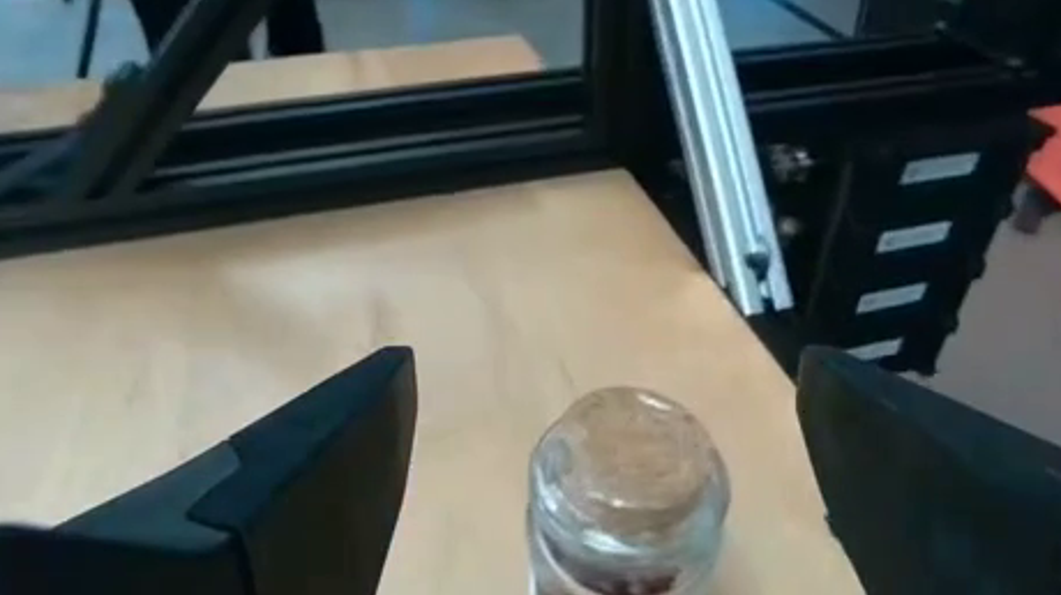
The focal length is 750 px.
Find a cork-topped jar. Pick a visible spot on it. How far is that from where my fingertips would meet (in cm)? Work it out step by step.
Where the fingertips would meet: pixel (603, 391), depth ~ 11.0 cm
Cork-topped jar: pixel (626, 529), depth ~ 13.2 cm
Ahead = object depth - fingertip depth = 13.2 - 11.0 = 2.2 cm
Right of the fingertips ~ 0.6 cm
Down from the fingertips ~ 2.9 cm
Total distance = sqrt(ahead**2 + right**2 + down**2) = sqrt(2.2**2 + 0.6**2 + 2.9**2) = 3.7 cm
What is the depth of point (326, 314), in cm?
26.1
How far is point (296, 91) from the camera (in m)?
0.415
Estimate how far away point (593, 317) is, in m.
0.261
